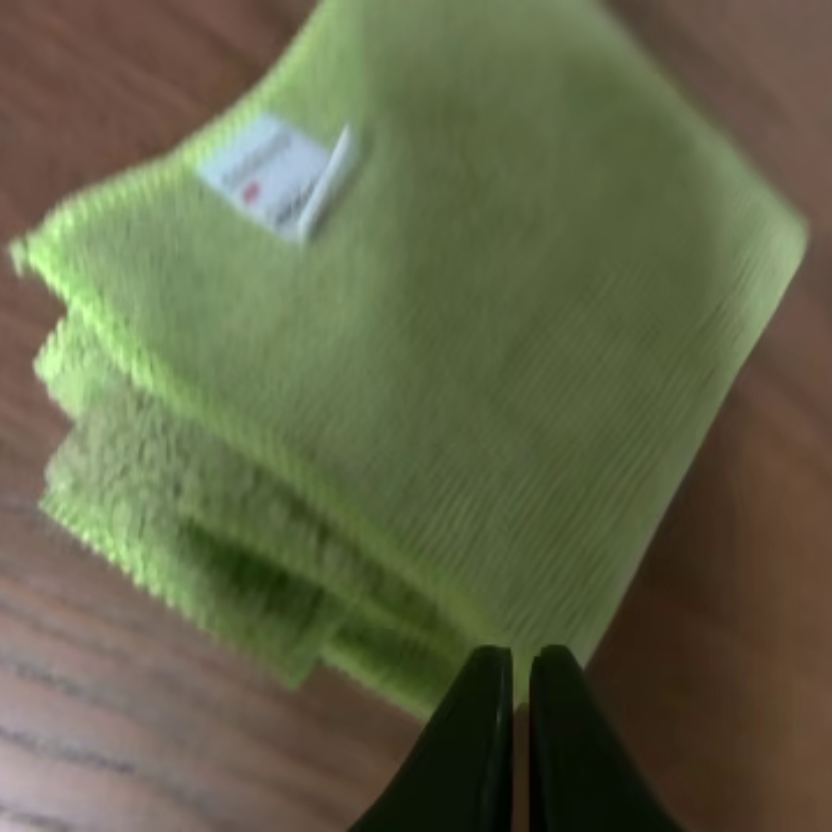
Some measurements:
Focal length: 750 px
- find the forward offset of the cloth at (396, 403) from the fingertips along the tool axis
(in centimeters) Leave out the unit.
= 7.3
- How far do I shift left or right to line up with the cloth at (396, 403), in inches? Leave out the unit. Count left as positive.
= 1.0
